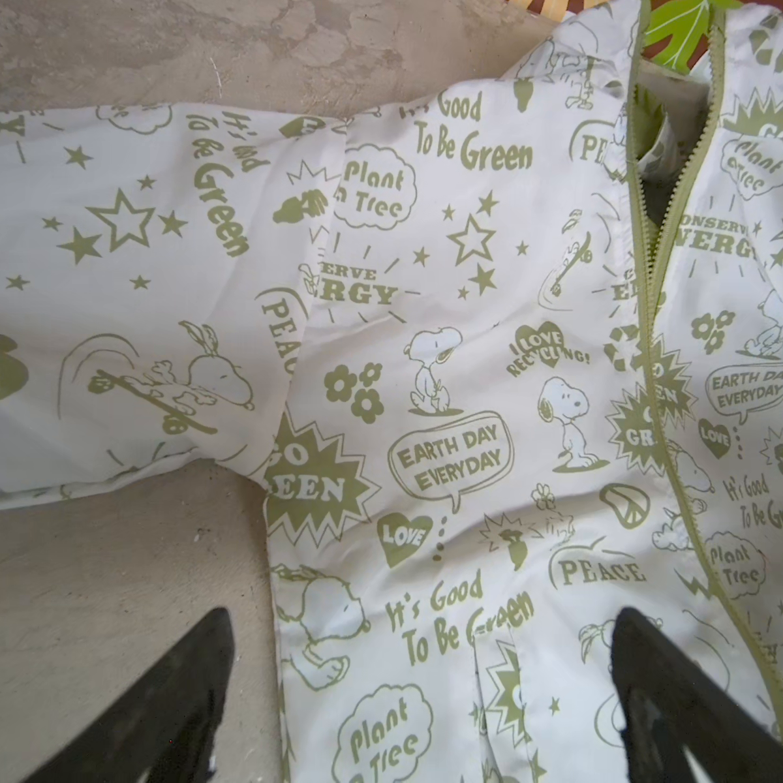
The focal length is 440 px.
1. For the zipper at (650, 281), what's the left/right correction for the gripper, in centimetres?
14.9 right
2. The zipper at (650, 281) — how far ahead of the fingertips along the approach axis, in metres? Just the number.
0.222
